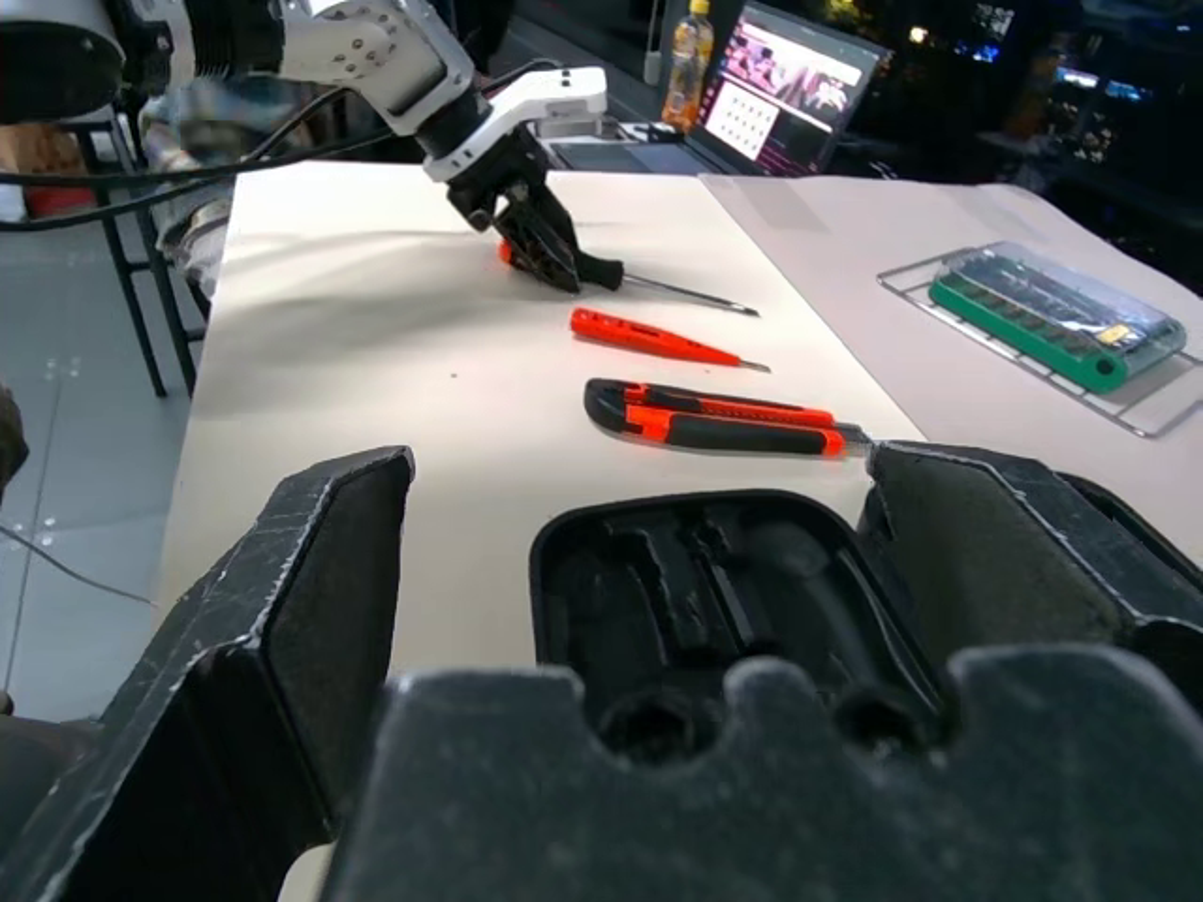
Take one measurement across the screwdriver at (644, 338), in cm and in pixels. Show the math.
Real span ≈ 11.6 cm
Endpoints: (572, 319), (762, 371)
Span in pixels = √((762 − 572)² + (371 − 319)²) = 197 px
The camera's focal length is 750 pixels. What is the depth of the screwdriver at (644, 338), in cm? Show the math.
Distance from the camera = focal length × real span / span in pixels = 750 × 11.6 / 197 = 44.2 cm
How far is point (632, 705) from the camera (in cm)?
5.4
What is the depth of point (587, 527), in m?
0.298
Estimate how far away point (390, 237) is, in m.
0.512
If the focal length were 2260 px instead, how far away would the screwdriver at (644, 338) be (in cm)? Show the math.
Distance from the camera = focal length × real span / span in pixels = 2260 × 11.6 / 197 = 133.1 cm
